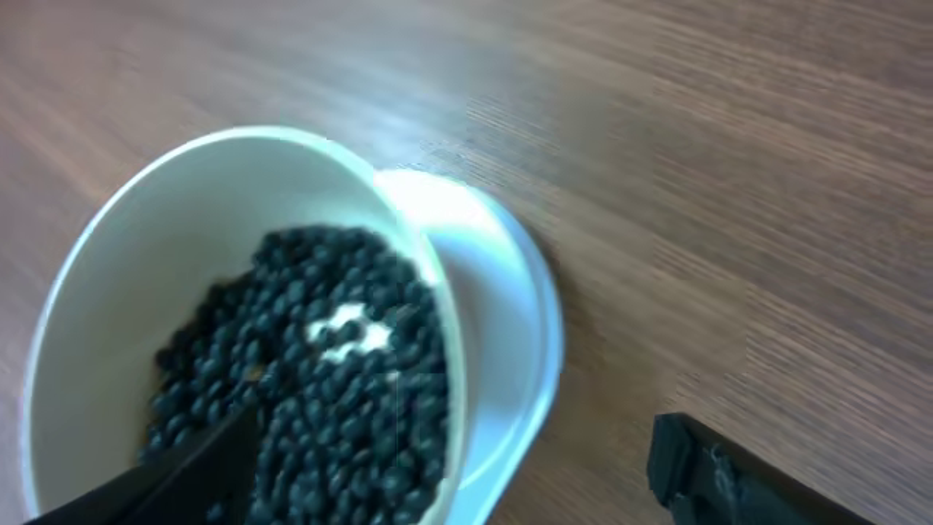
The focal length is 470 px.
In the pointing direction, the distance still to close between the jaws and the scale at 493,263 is 9.9cm.
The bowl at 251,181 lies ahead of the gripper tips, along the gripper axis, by 10.4cm.
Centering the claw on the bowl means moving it 8.1cm left and 2.4cm up.
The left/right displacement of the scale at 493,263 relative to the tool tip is 1.2cm right.
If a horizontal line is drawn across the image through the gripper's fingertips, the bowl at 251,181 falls above it.
